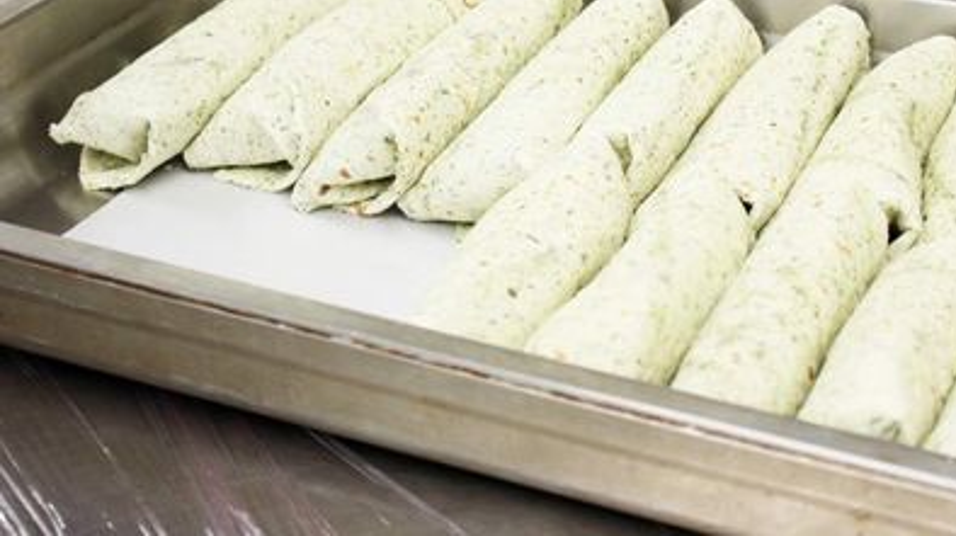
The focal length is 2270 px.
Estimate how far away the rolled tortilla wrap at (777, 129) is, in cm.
93.7
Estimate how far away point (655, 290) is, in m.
0.84
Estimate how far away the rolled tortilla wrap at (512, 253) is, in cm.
85.9
